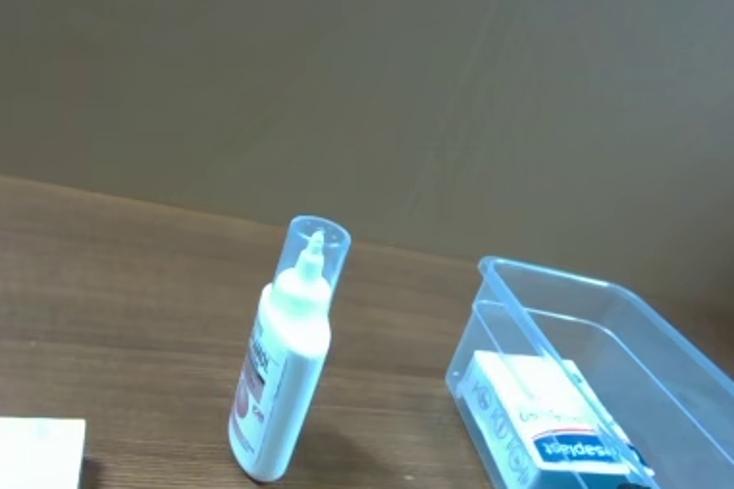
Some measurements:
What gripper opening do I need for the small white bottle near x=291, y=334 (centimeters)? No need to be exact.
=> 4 centimeters
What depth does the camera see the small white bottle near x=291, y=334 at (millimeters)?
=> 288 millimeters
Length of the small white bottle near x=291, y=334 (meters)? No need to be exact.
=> 0.14 meters
